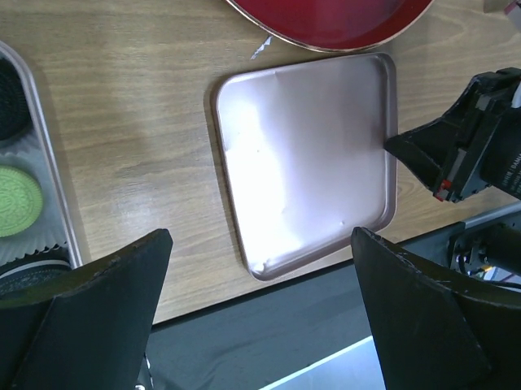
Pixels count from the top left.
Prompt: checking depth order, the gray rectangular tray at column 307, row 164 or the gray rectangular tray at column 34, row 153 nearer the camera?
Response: The gray rectangular tray at column 34, row 153

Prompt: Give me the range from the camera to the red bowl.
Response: About 25.9 centimeters

